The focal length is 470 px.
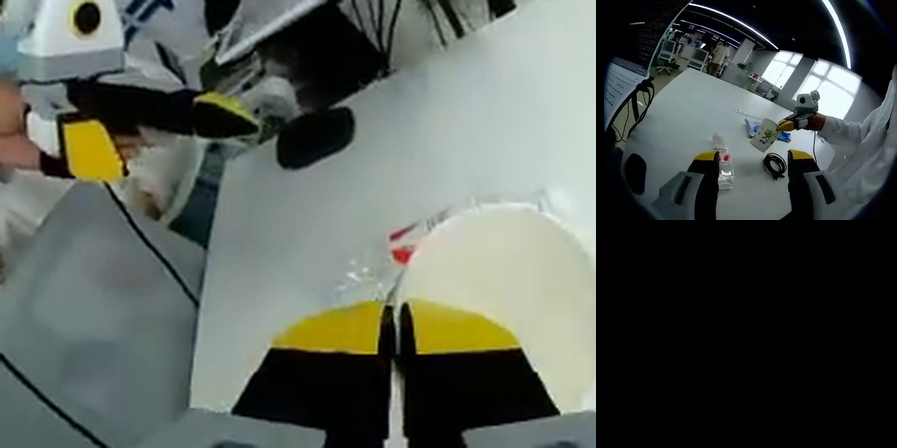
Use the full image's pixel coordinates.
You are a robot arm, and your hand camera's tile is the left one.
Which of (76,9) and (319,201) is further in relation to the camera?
(319,201)

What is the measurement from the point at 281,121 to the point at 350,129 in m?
0.607

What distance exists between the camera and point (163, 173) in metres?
0.852

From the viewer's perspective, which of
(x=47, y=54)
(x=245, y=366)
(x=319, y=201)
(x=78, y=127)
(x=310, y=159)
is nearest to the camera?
(x=78, y=127)

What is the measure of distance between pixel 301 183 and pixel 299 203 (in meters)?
0.028

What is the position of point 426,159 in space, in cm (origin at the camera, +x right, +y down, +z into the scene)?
(11.4, -5.7, 40.7)

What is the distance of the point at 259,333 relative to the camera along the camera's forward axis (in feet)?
1.289

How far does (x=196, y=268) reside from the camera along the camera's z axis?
0.504 metres

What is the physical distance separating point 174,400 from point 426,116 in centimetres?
36.6

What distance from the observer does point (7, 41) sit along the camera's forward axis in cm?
27.6

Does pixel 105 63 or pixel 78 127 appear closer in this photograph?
pixel 78 127

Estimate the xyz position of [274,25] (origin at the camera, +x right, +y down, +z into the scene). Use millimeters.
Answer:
(-28, -199, 448)

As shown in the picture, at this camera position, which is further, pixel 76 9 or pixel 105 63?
pixel 105 63

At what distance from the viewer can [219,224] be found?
0.535m

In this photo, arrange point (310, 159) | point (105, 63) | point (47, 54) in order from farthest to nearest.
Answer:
point (310, 159)
point (105, 63)
point (47, 54)

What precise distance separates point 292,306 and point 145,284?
0.161 m

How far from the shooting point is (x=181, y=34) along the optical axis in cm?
336.4

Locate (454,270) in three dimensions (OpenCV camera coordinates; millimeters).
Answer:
(42, 14, 124)

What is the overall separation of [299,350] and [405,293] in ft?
0.135

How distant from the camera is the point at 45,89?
0.272 metres

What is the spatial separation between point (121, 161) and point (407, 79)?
0.384 meters

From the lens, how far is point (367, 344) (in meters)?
0.094

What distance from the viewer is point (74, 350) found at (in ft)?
1.246
